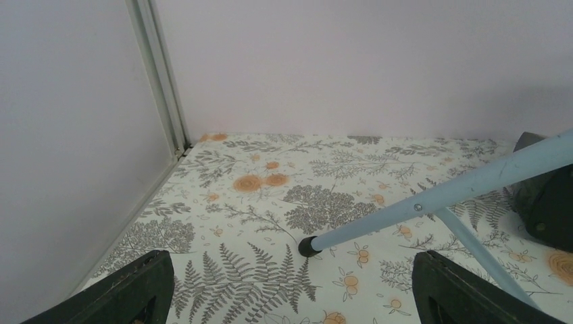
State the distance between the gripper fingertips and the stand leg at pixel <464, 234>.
Something like 0.133 m.
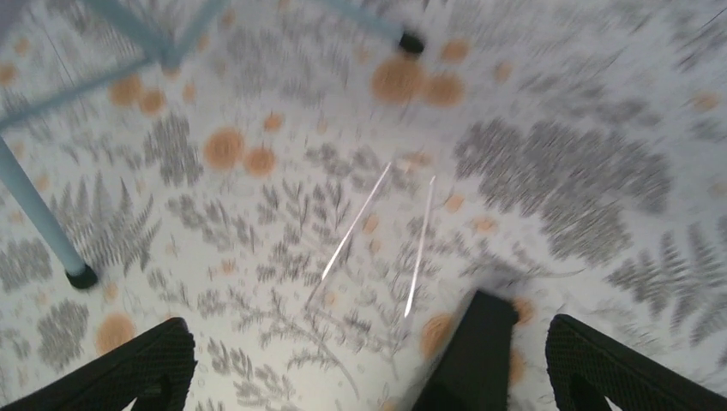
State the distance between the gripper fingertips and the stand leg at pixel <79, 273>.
Something like 0.341 m.
